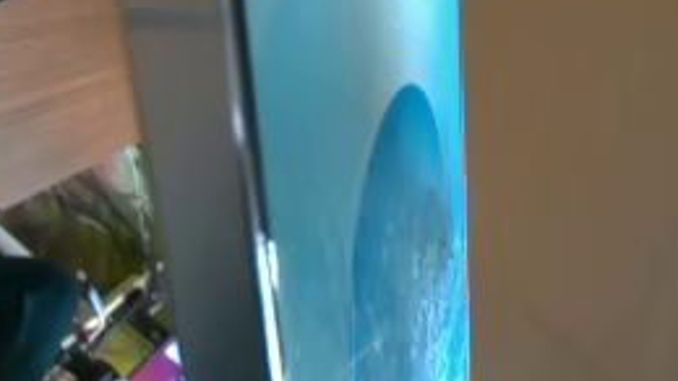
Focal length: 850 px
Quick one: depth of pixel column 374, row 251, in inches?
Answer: It's roughly 3 inches from the lens.
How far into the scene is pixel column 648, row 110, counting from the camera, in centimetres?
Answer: Estimated at 85 centimetres.
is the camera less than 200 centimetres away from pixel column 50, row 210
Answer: Nope
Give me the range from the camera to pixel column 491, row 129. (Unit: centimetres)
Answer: Close to 90 centimetres.
